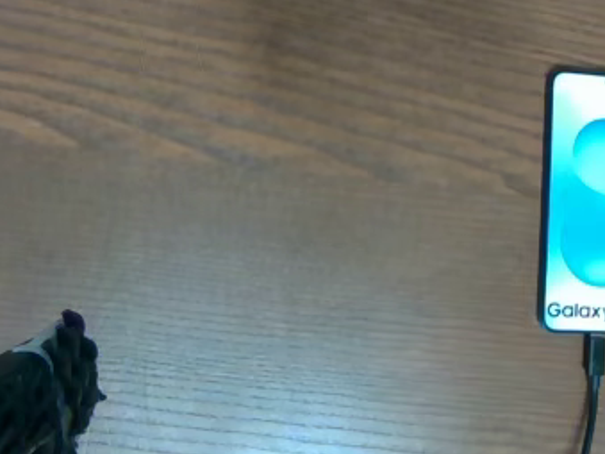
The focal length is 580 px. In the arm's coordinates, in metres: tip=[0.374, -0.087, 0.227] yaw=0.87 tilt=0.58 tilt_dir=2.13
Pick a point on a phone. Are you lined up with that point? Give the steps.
Phone: pixel (600, 272)
Where the gripper would land: (288, 263)
Error right in the image ≈ 0.186 m
Error up in the image ≈ -0.007 m
Image right, in the arm's axes = (cos(yaw), sin(yaw)) = (cos(0.87), sin(0.87)) = (0.645, 0.764)
Image up, in the arm's axes = (-sin(yaw), cos(yaw)) = (-0.764, 0.645)
Move = error right × image right + error up × image up = 0.186 × (0.645, 0.764) + (-0.007) × (-0.764, 0.645) = (0.125, 0.138) m
New position = tip + move = (0.374, -0.087) + (0.125, 0.138) = (0.499, 0.051) m
Distance to move = √(0.125² + 0.138²) = 0.186 m
Lined up (within 0.02 m)? 0.186 ≥ 0.02, so no
